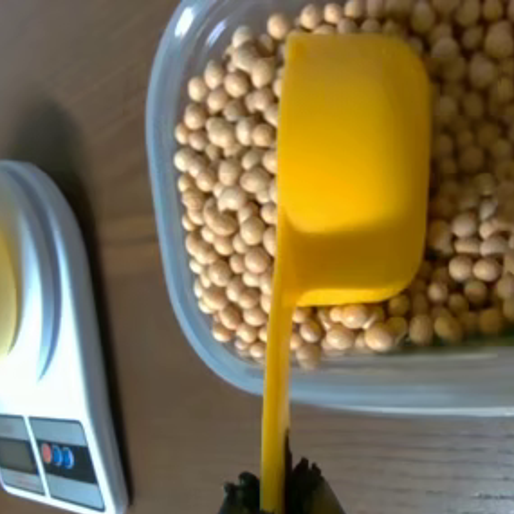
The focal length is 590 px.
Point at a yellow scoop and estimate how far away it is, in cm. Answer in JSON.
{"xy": [357, 96], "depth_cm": 11.9}
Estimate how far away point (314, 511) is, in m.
0.079
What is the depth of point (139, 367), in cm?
32.1
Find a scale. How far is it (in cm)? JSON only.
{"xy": [44, 404], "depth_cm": 35.3}
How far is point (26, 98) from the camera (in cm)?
37.6
